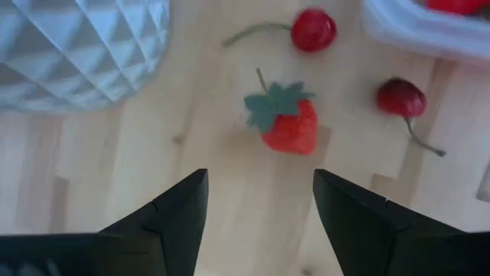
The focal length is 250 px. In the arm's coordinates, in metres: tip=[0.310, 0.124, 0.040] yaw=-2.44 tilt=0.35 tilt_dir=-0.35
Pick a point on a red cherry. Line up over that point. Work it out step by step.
Red cherry: at (314, 31)
Where the gripper would land: (275, 162)
Offset right in the image ≈ 0.020 m
Offset up in the image ≈ 0.072 m
Image right, in the arm's axes = (cos(yaw), sin(yaw)) = (cos(-2.44), sin(-2.44)) = (-0.764, -0.645)
Image up, in the arm's axes = (-sin(yaw), cos(yaw)) = (0.645, -0.764)
Move = offset right * image right + offset up * image up = 0.020 * (-0.764, -0.645) + 0.072 * (0.645, -0.764) = (0.031, -0.068) m
Goal = tip + move = (0.310, 0.124) + (0.031, -0.068) = (0.341, 0.056) m
Distance to move = sqrt(0.031^2 + (-0.068)^2) = 0.075 m
Lined up before the move (within 0.02 m)? 0.075 >= 0.02, so no
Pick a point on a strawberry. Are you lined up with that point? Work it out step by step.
Strawberry: at (283, 117)
Where the gripper would land: (275, 162)
Offset right in the image ≈ 0.005 m
Offset up in the image ≈ 0.027 m
Image right, in the arm's axes = (cos(yaw), sin(yaw)) = (cos(-2.44), sin(-2.44)) = (-0.764, -0.645)
Image up, in the arm's axes = (-sin(yaw), cos(yaw)) = (0.645, -0.764)
Move = offset right * image right + offset up * image up = 0.005 * (-0.764, -0.645) + 0.027 * (0.645, -0.764) = (0.014, -0.024) m
Goal = tip + move = (0.310, 0.124) + (0.014, -0.024) = (0.324, 0.100) m
Distance to move = sqrt(0.014^2 + (-0.024)^2) = 0.028 m
Lined up (within 0.02 m)? 0.028 >= 0.02, so no
